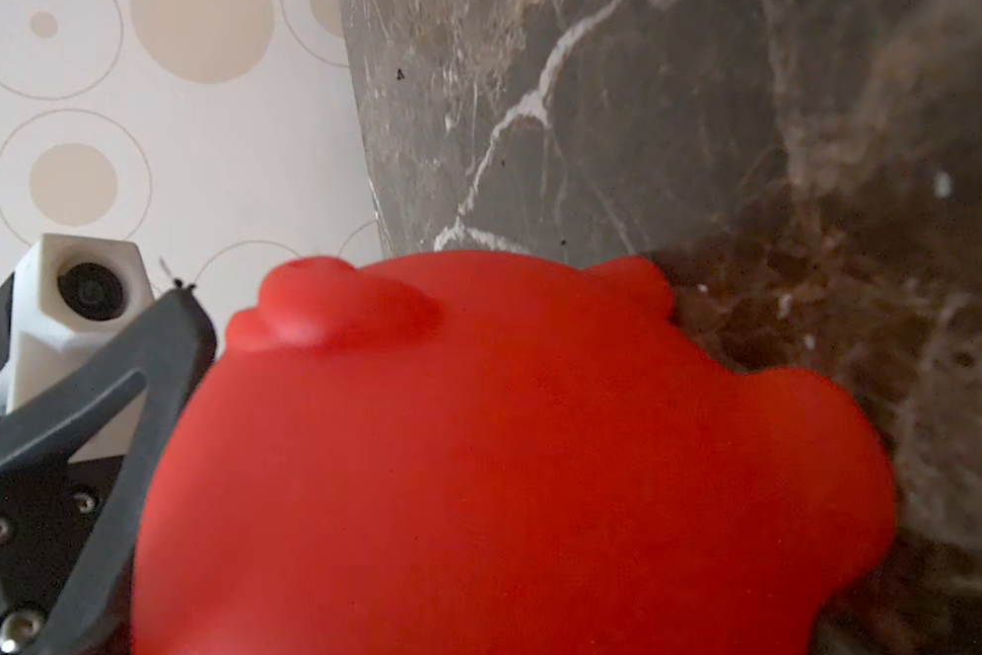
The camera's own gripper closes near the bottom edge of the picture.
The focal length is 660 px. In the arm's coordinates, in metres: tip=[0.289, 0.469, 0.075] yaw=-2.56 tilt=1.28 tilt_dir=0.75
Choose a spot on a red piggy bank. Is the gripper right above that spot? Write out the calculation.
Red piggy bank: pixel (504, 538)
Spot straight below the gripper: (806, 542)
Error right in the image ≈ 0.003 m
Error up in the image ≈ 0.028 m
Image right, in the arm's axes = (cos(yaw), sin(yaw)) = (cos(-2.56), sin(-2.56)) = (-0.836, -0.549)
Image up, in the arm's axes = (-sin(yaw), cos(yaw)) = (0.549, -0.836)
Move = error right × image right + error up × image up = 0.003 × (-0.836, -0.549) + 0.028 × (0.549, -0.836) = (0.013, -0.025) m
Goal = tip + move = (0.289, 0.469) + (0.013, -0.025) = (0.302, 0.444) m
Length of the move = √(0.013² + (-0.025)²) = 0.028 m
Lined up (within 0.02 m)? 0.028 ≥ 0.02, so no
